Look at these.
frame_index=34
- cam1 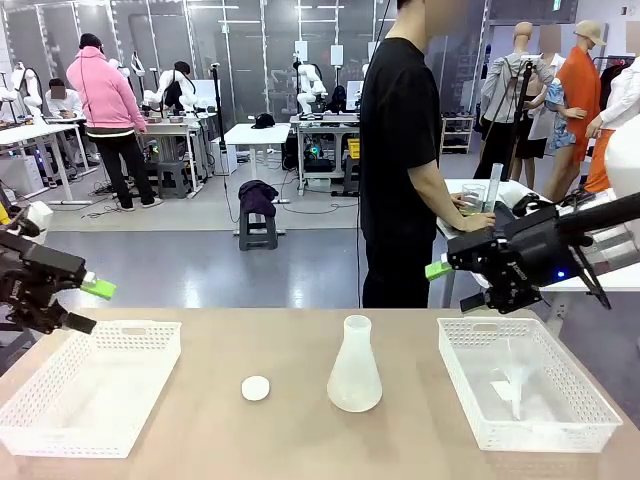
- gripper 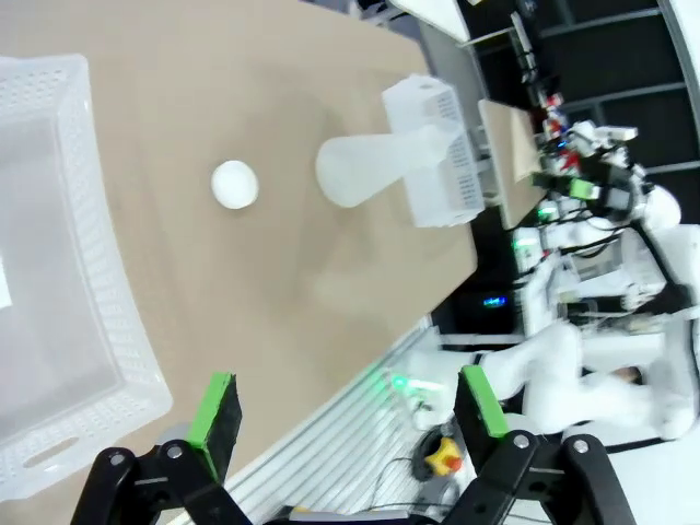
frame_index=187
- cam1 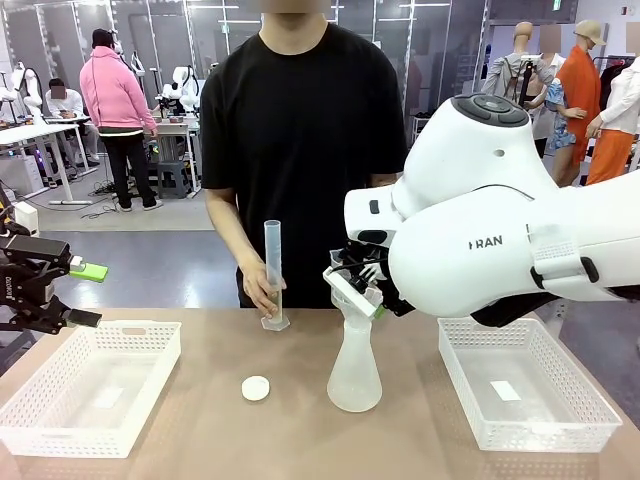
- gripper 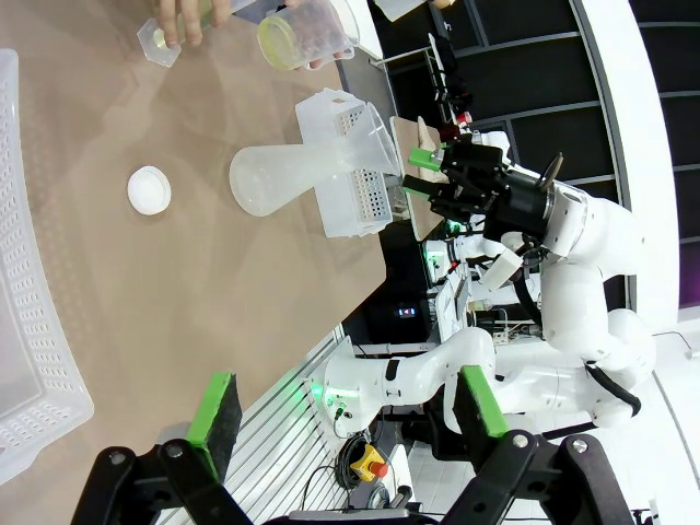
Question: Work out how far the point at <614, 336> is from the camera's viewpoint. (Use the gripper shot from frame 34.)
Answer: 13.2 ft

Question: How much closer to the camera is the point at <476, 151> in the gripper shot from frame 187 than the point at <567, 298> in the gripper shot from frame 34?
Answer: 7.0 ft

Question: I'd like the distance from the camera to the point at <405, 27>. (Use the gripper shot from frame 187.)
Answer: 14.2 ft

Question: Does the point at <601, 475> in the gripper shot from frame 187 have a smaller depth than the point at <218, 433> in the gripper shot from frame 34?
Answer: yep

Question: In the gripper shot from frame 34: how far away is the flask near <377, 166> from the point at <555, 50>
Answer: 15.5 ft

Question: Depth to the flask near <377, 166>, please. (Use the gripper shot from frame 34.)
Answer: 1.8 ft

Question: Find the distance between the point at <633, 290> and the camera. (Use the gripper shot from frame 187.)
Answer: 13.7 ft

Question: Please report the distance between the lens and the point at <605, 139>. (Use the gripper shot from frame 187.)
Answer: 13.0 ft

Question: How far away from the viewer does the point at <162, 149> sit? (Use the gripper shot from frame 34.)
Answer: 1.2 ft

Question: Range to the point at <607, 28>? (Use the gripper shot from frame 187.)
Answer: 10.8 ft

